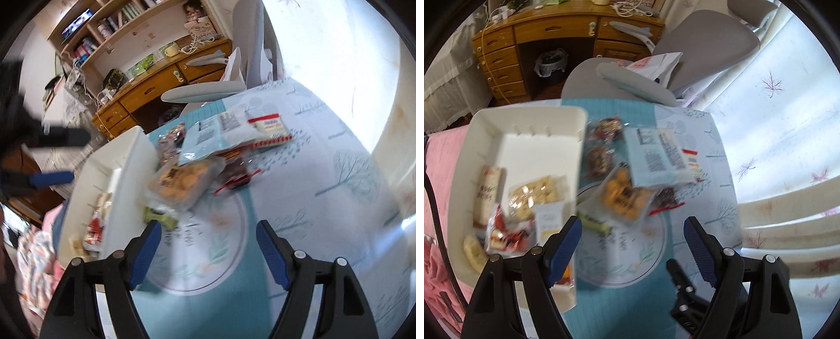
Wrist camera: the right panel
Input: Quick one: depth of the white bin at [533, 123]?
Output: The distance between the lens and the white bin at [533, 123] is 0.250 meters.
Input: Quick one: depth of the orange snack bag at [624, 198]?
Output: The distance between the lens and the orange snack bag at [624, 198] is 0.247 meters.
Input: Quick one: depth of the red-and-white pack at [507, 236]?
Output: The distance between the lens and the red-and-white pack at [507, 236] is 0.178 meters.
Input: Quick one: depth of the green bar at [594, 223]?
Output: The distance between the lens and the green bar at [594, 223] is 0.255 meters.
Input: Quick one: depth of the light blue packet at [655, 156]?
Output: The distance between the lens and the light blue packet at [655, 156] is 0.292 meters.
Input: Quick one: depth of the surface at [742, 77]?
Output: The distance between the lens and the surface at [742, 77] is 0.275 meters.
